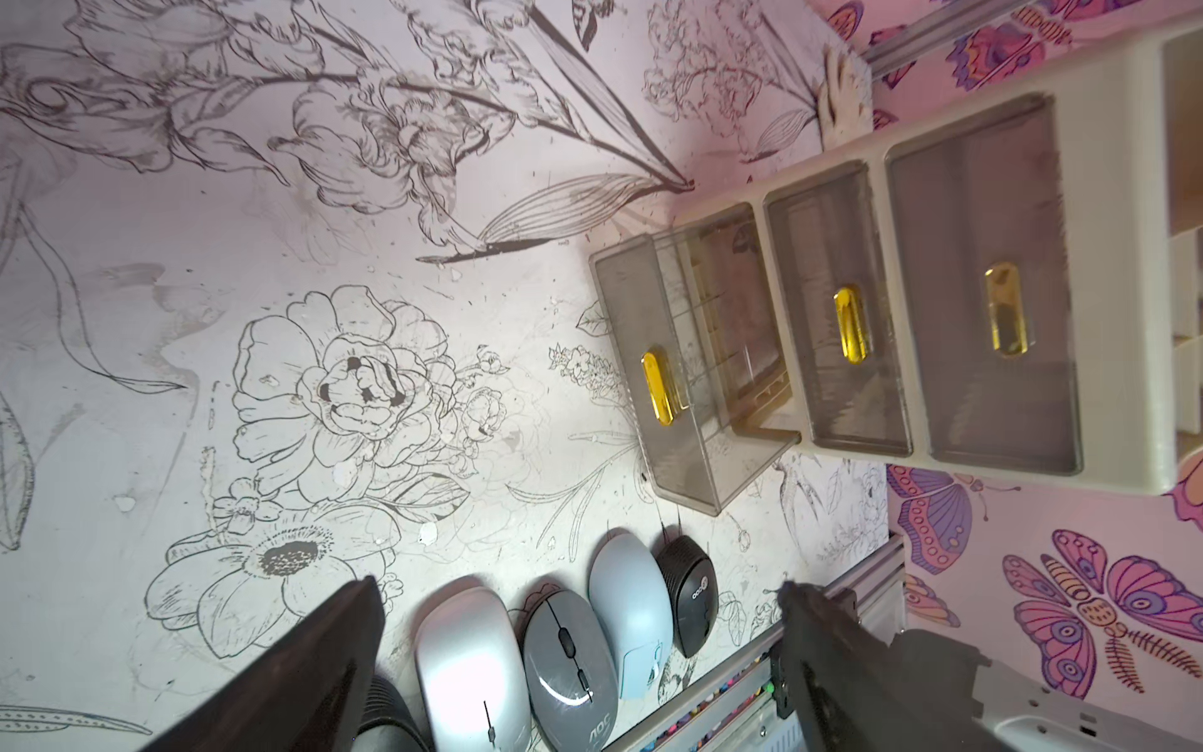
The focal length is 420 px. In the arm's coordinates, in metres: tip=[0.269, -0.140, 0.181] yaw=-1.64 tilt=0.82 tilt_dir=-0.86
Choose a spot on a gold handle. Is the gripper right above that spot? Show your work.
Gold handle: at (849, 311)
Spot straight below the gripper: (392, 486)
Error right in the image ≈ 0.227 m
Error up in the image ≈ 0.093 m
Image right, in the arm's axes = (cos(yaw), sin(yaw)) = (cos(-1.64), sin(-1.64)) = (-0.069, -0.998)
Image up, in the arm's axes = (-sin(yaw), cos(yaw)) = (0.998, -0.069)
Move = error right · image right + error up · image up = 0.227 · (-0.069, -0.998) + 0.093 · (0.998, -0.069) = (0.077, -0.233) m
Goal = tip + move = (0.269, -0.140) + (0.077, -0.233) = (0.346, -0.373) m
Length of the move = √(0.077² + (-0.233)²) = 0.245 m
Lined up (within 0.02 m)? 0.245 ≥ 0.02, so no
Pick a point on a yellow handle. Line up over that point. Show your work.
Yellow handle: at (658, 374)
Spot straight below the gripper: (392, 486)
Error right in the image ≈ 0.154 m
Error up in the image ≈ 0.060 m
Image right, in the arm's axes = (cos(yaw), sin(yaw)) = (cos(-1.64), sin(-1.64)) = (-0.069, -0.998)
Image up, in the arm's axes = (-sin(yaw), cos(yaw)) = (0.998, -0.069)
Move = error right · image right + error up · image up = 0.154 · (-0.069, -0.998) + 0.060 · (0.998, -0.069) = (0.049, -0.158) m
Goal = tip + move = (0.269, -0.140) + (0.049, -0.158) = (0.318, -0.298) m
Length of the move = √(0.049² + (-0.158)²) = 0.165 m
Already lined up (within 0.02 m)? 0.165 ≥ 0.02, so no
